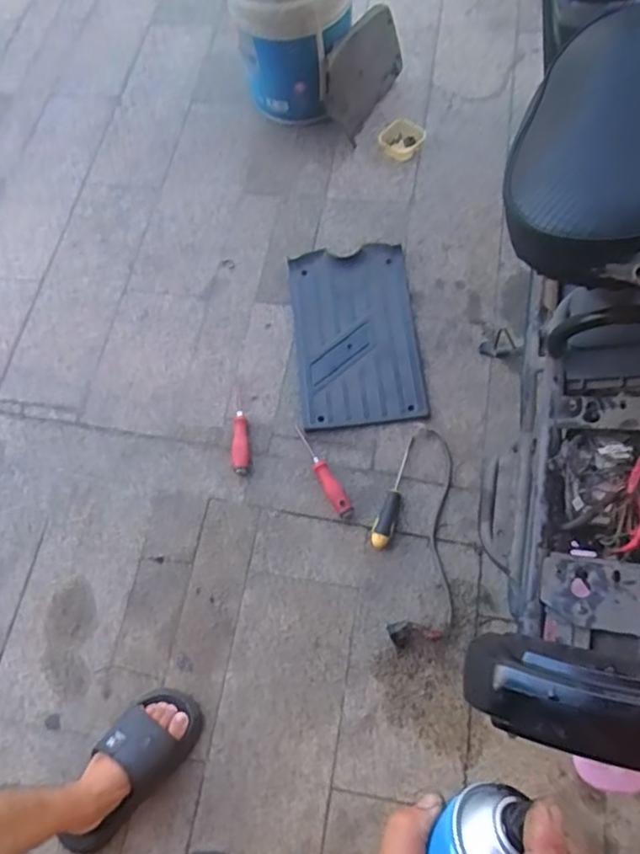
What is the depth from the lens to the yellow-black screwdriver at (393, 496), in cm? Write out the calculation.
Opposite edges: (415, 437), (370, 543)
True span across the line of sight ≈ 20.4 cm
Span in pixels = sqrt((415 - 370)^2 + (543 - 437)^2) = 115 px
Focal length ≈ 620 px
Distance = focal length * true span / span in pixels = 620 * 20.4 / 115 = 110.0 cm
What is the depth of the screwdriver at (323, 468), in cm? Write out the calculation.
Opposite edges: (295, 428), (349, 515)
True span across the line of sight ≈ 19.0 cm
Span in pixels = sqrt((349 - 295)^2 + (515 - 428)^2) = 102 px
Distance = focal length * true span / span in pixels = 620 * 19.0 / 102 = 115.5 cm
